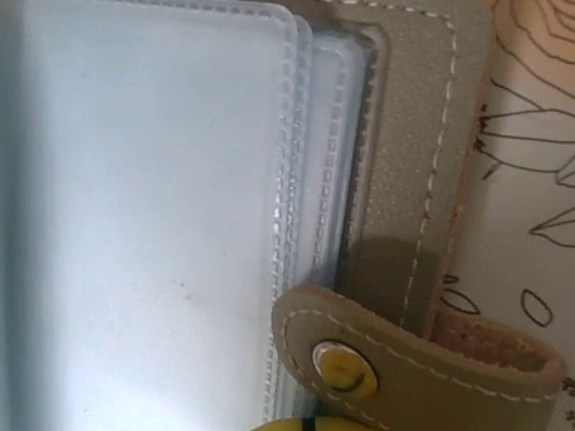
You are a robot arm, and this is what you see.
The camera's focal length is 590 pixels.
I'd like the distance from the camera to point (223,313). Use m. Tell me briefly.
Somewhere near 0.087 m.
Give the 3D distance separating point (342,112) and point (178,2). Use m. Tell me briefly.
Around 0.026 m, point to point.
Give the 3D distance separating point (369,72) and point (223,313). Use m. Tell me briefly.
0.041 m or so.
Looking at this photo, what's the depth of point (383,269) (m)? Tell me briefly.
About 0.079 m from the camera.
